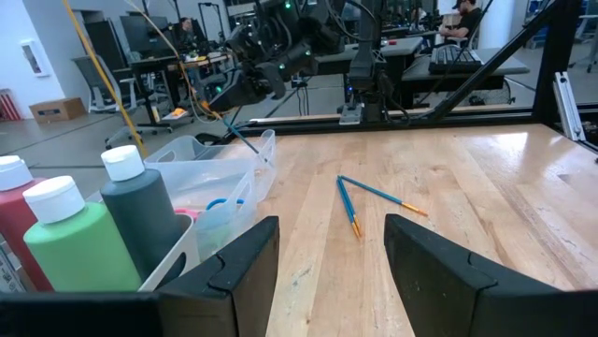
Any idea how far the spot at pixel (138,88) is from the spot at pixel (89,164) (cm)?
104.1 centimetres
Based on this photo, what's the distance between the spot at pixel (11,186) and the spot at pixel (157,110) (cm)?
439.4 centimetres
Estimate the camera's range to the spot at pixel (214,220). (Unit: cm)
32.8 centimetres
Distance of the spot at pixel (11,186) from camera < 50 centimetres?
Yes
